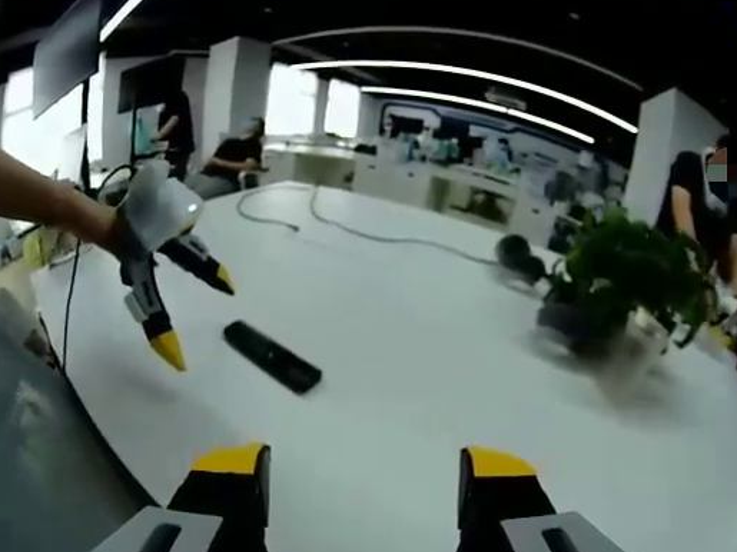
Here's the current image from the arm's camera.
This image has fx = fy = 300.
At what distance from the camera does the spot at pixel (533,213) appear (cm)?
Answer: 232 cm
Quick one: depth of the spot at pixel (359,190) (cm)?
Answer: 290 cm
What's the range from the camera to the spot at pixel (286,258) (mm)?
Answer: 604 mm
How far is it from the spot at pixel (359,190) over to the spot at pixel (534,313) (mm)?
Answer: 2562 mm
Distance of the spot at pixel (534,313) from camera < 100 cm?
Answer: Yep
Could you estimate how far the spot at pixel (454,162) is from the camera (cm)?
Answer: 494 cm
